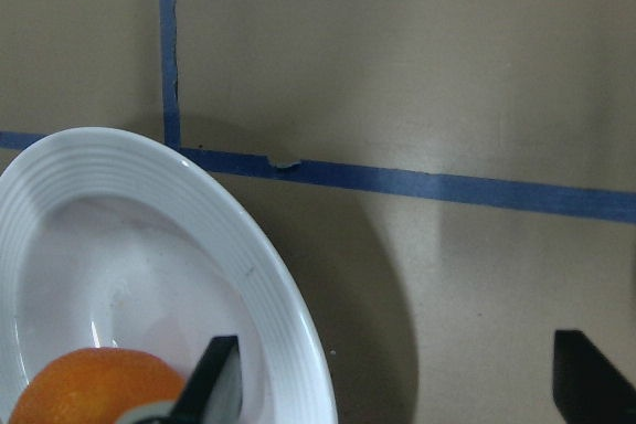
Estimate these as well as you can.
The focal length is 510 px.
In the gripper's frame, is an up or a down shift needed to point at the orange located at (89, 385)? down
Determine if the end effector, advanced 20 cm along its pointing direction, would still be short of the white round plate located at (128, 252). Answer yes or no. No
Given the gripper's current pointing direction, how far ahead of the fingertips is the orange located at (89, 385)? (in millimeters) 42
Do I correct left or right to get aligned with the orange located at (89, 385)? left
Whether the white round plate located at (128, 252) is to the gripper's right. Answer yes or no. No
